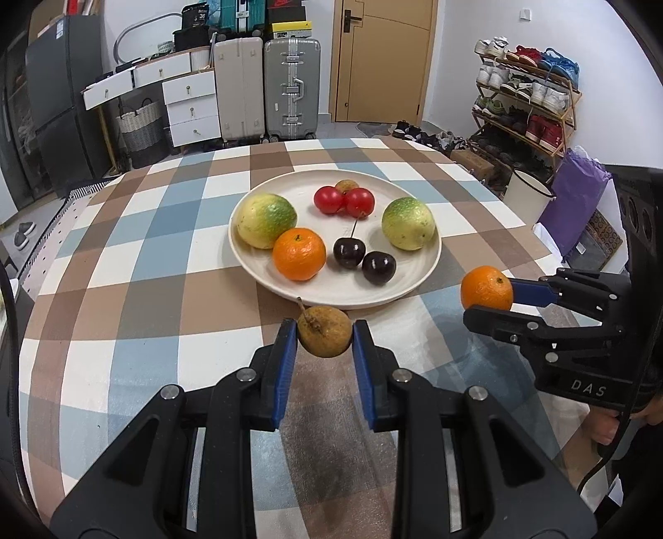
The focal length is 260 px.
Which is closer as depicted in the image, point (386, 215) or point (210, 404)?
point (210, 404)

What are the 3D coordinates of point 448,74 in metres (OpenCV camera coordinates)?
(1.215, -1.827, 1.782)

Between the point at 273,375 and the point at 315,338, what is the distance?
0.037 meters

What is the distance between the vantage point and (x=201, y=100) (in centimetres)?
140.1

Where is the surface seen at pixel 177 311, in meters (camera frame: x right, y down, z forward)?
(-0.138, 0.048, 0.209)

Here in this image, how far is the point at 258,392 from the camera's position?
0.242ft

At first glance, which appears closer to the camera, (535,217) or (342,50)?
(535,217)

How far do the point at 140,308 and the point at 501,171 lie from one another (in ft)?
6.471

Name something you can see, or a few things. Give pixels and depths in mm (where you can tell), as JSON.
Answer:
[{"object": "small brown longan", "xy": [347, 185], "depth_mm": 313}, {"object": "white bin", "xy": [528, 195], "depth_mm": 983}, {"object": "shoe rack", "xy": [526, 103]}, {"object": "cream plate", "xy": [427, 265], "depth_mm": 236}]

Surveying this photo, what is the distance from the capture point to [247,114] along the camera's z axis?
1.568 m

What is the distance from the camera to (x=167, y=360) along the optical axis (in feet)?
0.570

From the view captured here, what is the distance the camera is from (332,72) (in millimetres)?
1892

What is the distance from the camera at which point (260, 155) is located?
45.7 cm

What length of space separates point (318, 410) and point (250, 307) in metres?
0.108

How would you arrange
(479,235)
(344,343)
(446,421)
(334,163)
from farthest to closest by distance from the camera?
(334,163)
(479,235)
(344,343)
(446,421)

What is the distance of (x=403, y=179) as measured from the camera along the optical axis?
41.1 cm

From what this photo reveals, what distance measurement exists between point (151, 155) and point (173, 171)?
176.8cm

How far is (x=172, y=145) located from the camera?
1690mm
